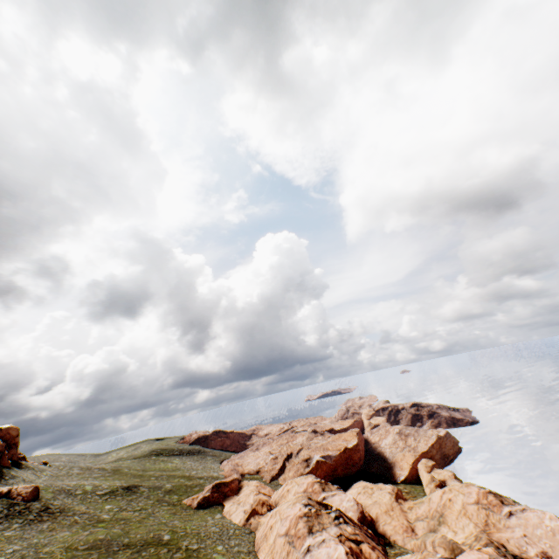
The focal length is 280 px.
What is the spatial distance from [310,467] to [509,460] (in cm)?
5064

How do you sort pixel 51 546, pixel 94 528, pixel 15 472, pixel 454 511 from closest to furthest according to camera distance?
pixel 51 546
pixel 94 528
pixel 454 511
pixel 15 472

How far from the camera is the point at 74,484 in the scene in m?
49.0

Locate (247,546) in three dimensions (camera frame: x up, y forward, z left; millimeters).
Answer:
(-33712, 35312, 4028)

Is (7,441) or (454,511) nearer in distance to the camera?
(454,511)

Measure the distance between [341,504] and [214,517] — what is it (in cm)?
2017

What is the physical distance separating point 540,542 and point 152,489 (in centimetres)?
5929

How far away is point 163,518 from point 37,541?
1559 centimetres

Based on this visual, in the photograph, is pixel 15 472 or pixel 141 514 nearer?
pixel 141 514

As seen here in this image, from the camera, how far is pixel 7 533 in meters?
33.6

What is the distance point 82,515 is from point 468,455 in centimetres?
8979

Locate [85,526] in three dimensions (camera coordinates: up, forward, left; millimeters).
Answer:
(-32664, 37000, 25727)

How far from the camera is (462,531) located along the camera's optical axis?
3762 cm

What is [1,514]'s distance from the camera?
36.2 meters

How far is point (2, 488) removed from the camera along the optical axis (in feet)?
129

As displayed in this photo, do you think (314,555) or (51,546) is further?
(51,546)

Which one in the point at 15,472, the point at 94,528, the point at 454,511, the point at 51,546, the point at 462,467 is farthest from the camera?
the point at 462,467

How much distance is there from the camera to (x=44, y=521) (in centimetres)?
3703

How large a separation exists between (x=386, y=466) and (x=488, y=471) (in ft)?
75.8

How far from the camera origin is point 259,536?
118ft

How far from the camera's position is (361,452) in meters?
74.6

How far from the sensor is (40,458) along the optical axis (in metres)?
79.9

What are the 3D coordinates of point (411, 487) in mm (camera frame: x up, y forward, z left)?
(-47141, 63250, -29945)
